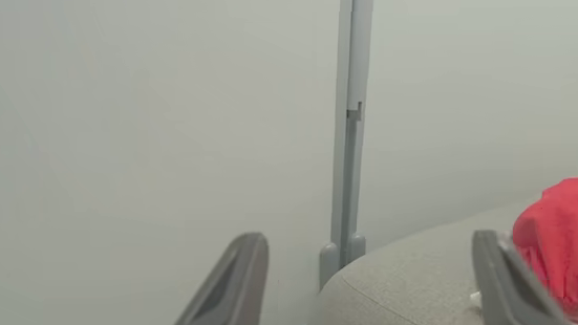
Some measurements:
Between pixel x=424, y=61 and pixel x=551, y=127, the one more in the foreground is pixel x=424, y=61.
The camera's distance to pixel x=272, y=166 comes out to 0.851 m.
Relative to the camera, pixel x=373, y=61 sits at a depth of 0.912 m.
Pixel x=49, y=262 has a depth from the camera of 0.684 m.
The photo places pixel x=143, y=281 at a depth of 0.770 m.
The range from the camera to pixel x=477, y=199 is 1.226 m.
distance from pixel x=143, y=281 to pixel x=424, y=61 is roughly 0.631 m
